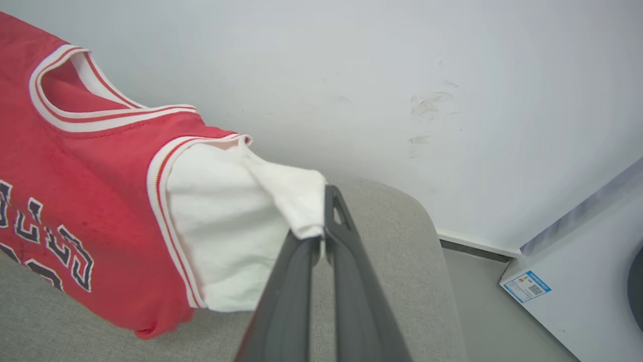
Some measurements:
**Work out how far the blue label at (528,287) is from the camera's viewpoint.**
about 69.1 centimeters

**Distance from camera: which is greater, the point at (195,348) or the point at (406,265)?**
the point at (406,265)

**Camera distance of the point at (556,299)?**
about 63.8 centimeters

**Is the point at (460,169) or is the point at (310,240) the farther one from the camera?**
the point at (460,169)

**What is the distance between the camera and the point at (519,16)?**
about 41.0 centimeters

